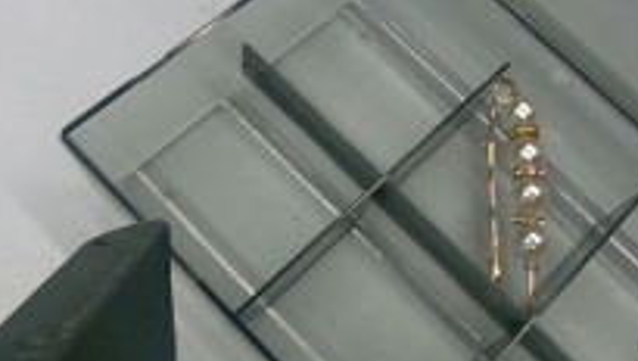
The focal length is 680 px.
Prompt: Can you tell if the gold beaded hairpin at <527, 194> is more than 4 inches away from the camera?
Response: Yes.

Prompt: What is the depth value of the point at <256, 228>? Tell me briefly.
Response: Approximately 8.4 inches.

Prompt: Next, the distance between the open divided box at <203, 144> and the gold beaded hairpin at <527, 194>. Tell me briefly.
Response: Looks like 4.2 inches.

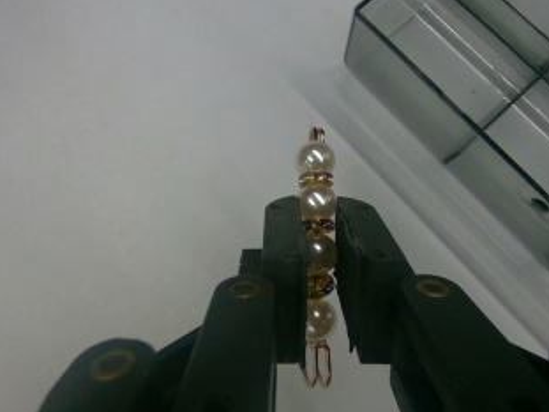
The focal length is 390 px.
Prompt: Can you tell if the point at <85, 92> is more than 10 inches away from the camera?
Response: No.

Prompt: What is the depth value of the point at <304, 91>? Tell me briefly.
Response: Approximately 6.9 inches.

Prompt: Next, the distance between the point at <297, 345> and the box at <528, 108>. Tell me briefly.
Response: Looks like 6.3 inches.

